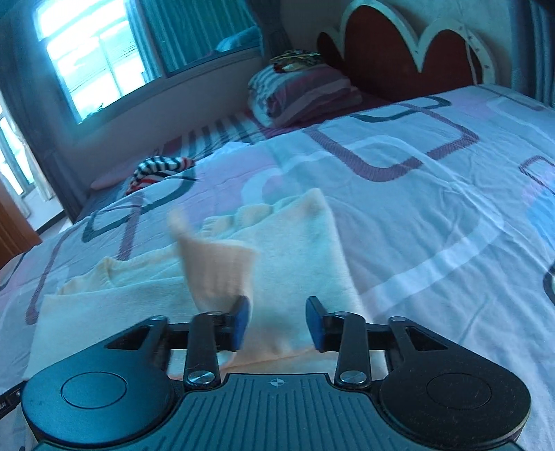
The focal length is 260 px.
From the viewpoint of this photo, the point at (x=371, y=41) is 99.1 centimeters away.
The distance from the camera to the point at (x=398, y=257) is 19.8 centimeters.
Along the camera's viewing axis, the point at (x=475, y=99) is 41.2 centimeters out.
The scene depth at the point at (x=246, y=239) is 24.3 centimeters.
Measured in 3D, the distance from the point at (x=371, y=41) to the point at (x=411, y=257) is 137.0 centimeters.
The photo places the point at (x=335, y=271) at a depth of 18.4 centimeters.
